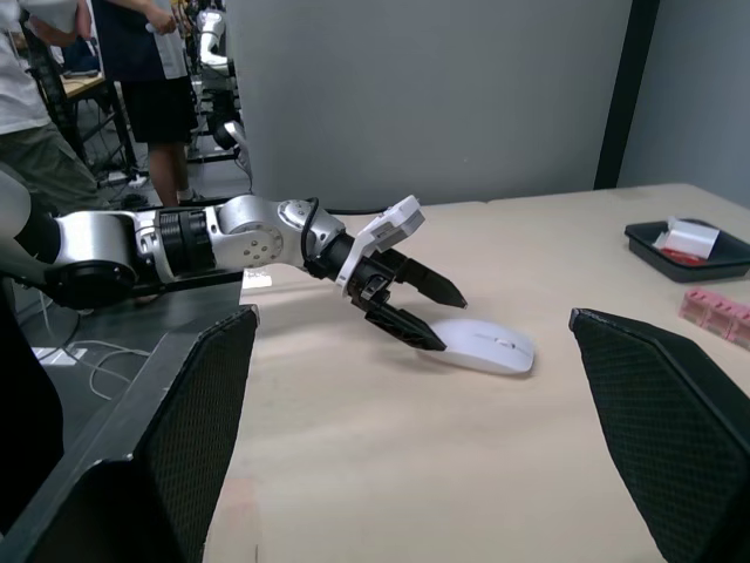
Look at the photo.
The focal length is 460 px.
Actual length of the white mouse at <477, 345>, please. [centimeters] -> 8.6
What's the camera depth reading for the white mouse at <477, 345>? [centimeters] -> 42.1
